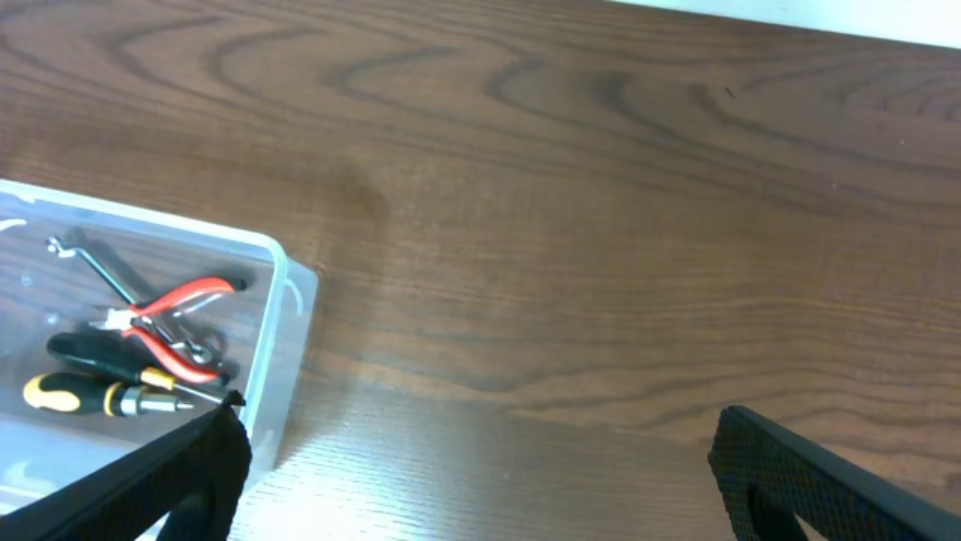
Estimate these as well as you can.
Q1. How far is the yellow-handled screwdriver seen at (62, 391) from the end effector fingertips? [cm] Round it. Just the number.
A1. 41

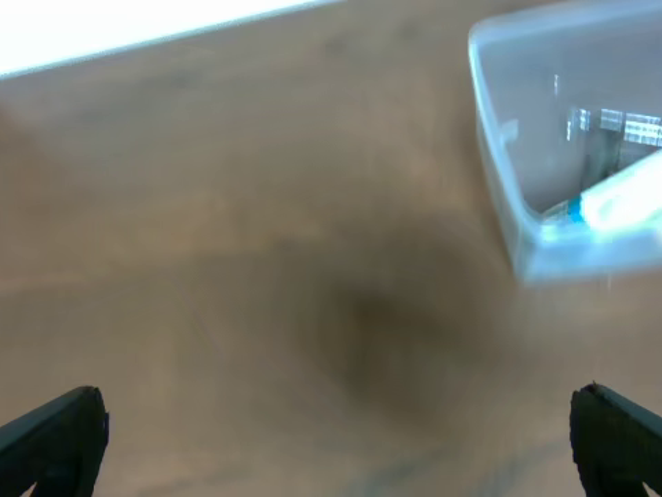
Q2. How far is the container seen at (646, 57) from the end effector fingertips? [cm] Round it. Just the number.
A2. 41

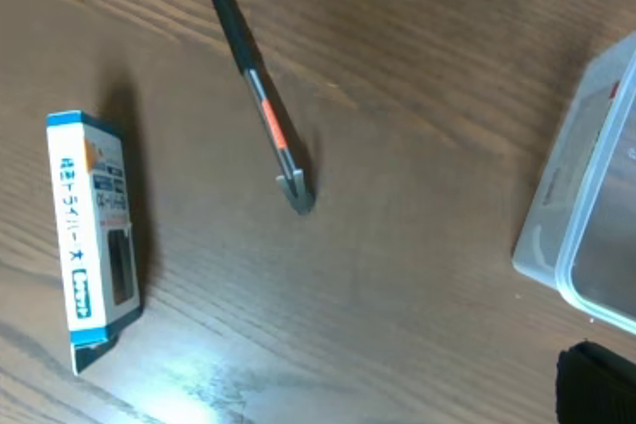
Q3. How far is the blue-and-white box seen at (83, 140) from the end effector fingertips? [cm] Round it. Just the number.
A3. 26

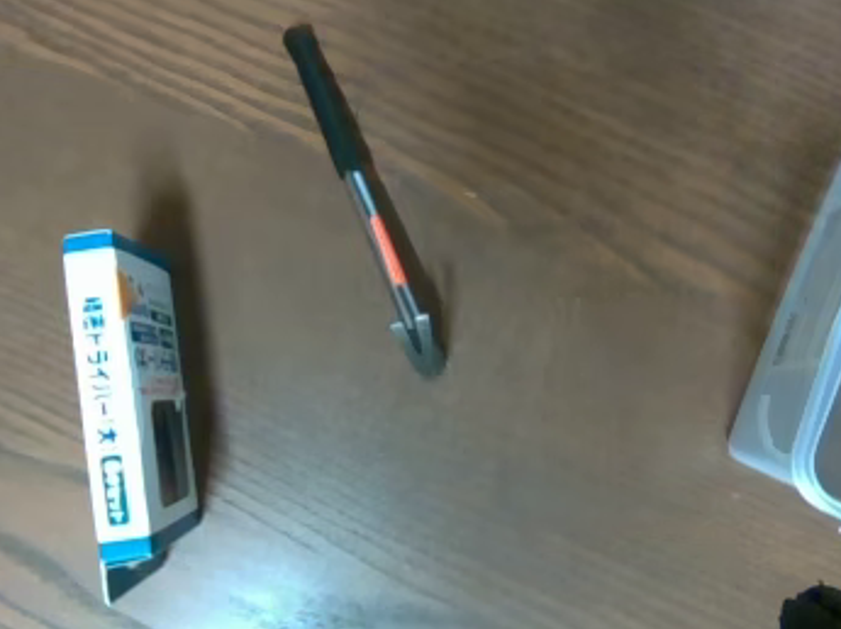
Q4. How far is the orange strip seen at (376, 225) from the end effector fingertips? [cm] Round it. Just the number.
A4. 30

